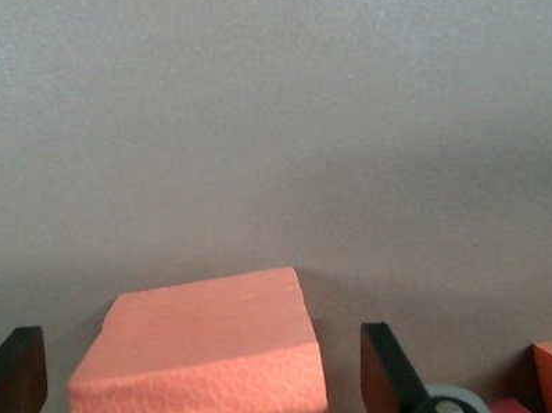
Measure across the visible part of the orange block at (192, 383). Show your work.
Physical size ≈ 5.7 cm
Edge pixels: (71, 401), (321, 366)
Apparent size = √((321 - 71)² + (401 - 366)²) = 252 px
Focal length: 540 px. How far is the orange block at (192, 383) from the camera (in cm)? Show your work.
Depth = focal length · physical size / apparent size = 540 · 5.7 / 252 = 12.2 cm
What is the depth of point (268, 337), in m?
0.128
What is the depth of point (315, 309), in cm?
18.3
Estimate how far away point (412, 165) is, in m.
0.180
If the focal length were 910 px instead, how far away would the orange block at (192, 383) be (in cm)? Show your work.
Depth = focal length · physical size / apparent size = 910 · 5.7 / 252 = 20.6 cm
